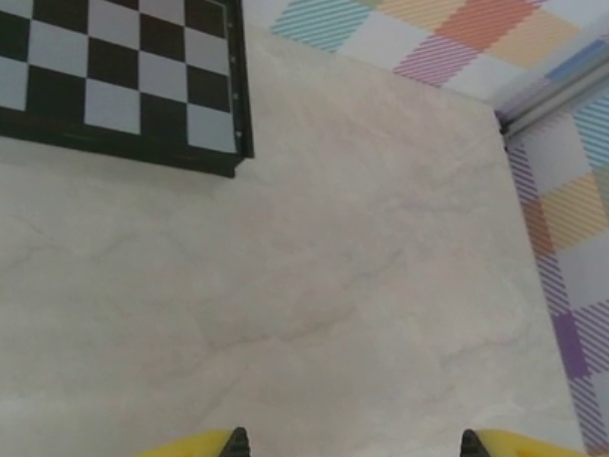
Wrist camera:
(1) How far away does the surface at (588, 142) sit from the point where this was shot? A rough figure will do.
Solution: 788 mm.
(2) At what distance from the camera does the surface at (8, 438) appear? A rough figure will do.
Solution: 376 mm.
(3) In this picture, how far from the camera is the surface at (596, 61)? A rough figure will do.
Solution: 753 mm.
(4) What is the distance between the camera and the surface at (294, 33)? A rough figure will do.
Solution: 650 mm.
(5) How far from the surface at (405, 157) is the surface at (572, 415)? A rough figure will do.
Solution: 370 mm.
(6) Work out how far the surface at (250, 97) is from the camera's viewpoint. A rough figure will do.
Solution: 592 mm.
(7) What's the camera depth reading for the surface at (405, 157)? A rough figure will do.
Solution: 687 mm.
